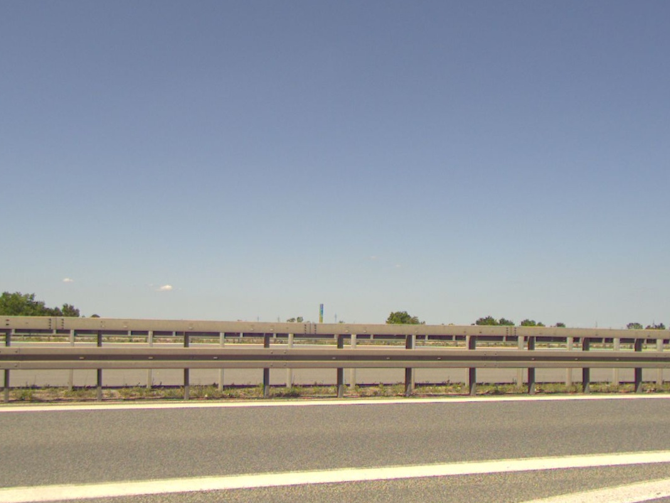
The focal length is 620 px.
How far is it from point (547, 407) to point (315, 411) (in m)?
3.50

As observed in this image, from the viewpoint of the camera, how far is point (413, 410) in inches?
332

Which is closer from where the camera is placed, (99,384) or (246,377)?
(99,384)

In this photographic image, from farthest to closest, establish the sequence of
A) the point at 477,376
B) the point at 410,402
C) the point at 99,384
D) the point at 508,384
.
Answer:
the point at 477,376 > the point at 508,384 > the point at 99,384 > the point at 410,402

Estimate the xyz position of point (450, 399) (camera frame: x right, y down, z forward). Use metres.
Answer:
(1.76, 2.20, 9.59)

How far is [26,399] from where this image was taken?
8.25 metres

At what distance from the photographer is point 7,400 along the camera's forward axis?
8110 mm

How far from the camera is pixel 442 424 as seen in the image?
750cm

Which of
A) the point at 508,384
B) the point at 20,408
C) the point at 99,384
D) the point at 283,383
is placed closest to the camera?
the point at 20,408

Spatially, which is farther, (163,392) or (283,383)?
(283,383)

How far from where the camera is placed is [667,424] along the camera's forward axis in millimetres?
8146

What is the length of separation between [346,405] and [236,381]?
3796mm

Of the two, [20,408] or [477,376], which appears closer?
[20,408]

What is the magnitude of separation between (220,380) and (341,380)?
8.39 feet

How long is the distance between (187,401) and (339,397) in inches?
91.3

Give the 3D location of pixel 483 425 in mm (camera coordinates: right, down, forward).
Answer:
(1743, 1993, 7439)

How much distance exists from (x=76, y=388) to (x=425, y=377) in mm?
8200

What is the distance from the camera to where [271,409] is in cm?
799

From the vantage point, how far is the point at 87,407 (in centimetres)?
742

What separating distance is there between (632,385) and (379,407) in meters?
7.16

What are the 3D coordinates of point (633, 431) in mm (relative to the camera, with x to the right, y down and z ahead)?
(3473, 2044, 7542)

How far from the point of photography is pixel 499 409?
8729 millimetres

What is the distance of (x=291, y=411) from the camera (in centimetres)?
782
